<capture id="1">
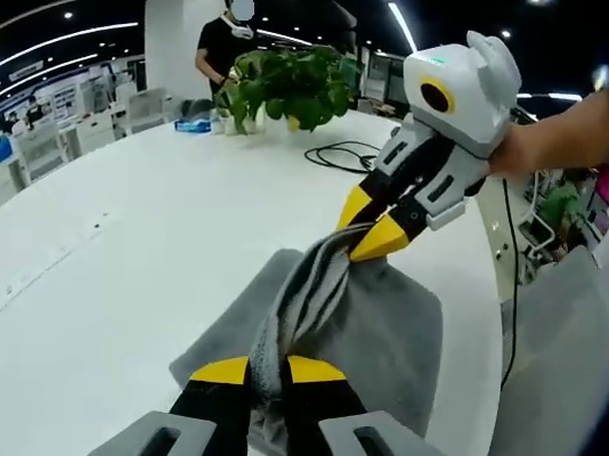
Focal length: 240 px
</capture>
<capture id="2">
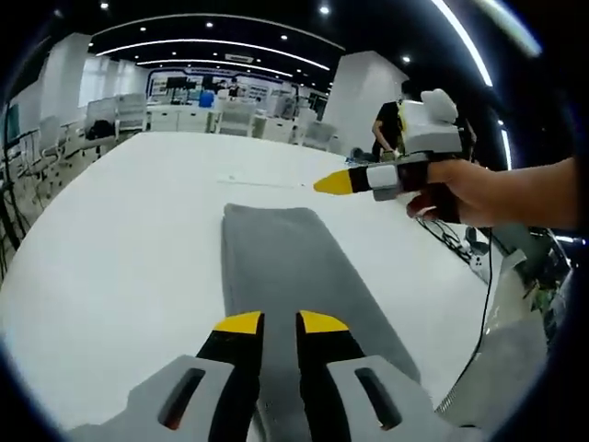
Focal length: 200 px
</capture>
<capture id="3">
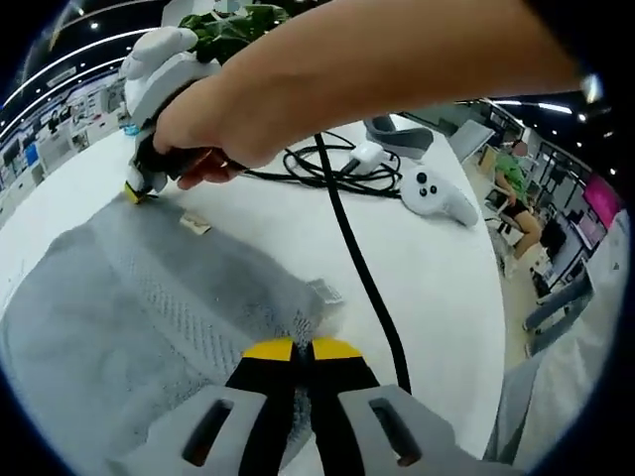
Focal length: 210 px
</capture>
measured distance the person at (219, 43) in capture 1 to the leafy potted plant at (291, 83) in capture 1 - 109.8 cm
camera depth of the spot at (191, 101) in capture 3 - 6.9 cm
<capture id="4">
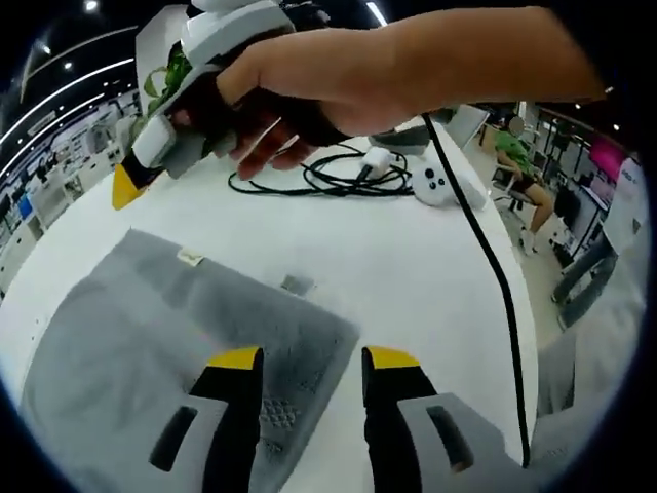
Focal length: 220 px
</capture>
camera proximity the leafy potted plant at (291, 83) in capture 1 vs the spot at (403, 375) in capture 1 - The spot at (403, 375) in capture 1
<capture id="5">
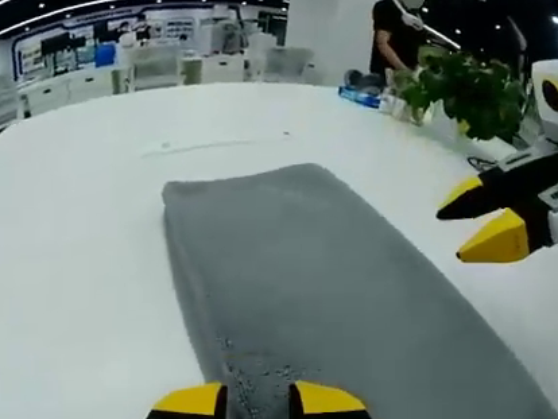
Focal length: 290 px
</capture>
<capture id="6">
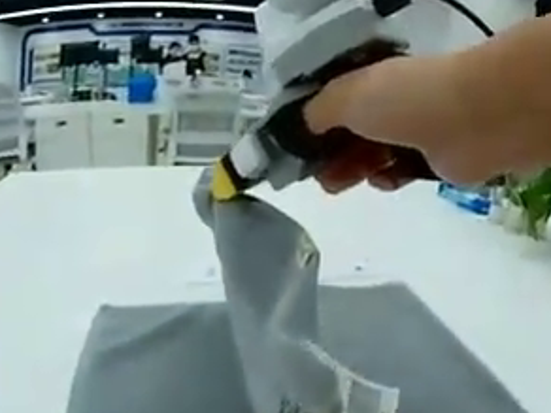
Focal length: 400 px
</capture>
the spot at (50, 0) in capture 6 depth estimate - 509.1 cm
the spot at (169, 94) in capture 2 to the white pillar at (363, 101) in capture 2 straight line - 488.4 cm
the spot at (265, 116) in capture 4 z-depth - 12.5 cm
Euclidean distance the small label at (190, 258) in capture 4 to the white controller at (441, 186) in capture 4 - 34.1 cm
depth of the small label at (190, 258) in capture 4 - 20.8 cm
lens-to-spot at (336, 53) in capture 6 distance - 19.5 cm
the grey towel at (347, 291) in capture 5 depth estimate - 18.4 cm
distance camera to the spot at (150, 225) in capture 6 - 63.0 cm
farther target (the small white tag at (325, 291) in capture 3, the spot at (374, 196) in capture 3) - The spot at (374, 196) in capture 3
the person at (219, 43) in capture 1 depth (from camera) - 111.1 cm
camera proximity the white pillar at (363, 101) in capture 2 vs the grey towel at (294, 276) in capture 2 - The grey towel
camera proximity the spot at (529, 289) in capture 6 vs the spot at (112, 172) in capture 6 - The spot at (529, 289) in capture 6
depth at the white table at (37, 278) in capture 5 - 16.8 cm
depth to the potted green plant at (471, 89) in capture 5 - 56.6 cm
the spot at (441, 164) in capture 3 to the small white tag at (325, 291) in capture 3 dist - 53.4 cm
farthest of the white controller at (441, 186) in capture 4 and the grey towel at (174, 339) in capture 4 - The white controller
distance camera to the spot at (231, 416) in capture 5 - 11.6 cm
